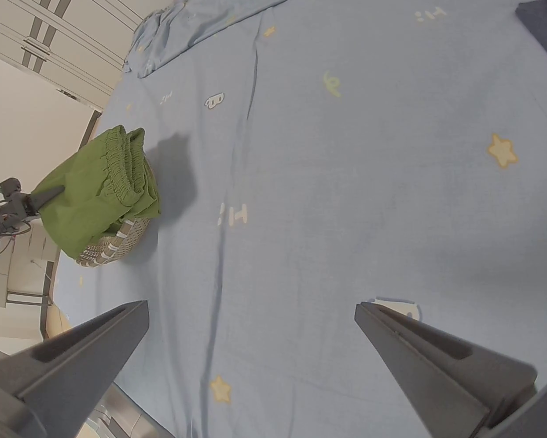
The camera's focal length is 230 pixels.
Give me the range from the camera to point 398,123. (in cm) 23.5cm
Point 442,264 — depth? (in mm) 189mm
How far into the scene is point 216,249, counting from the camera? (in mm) 317mm
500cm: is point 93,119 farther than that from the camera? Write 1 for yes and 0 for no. 0
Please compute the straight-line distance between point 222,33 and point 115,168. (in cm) 45.9cm
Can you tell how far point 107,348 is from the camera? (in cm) 5.8cm
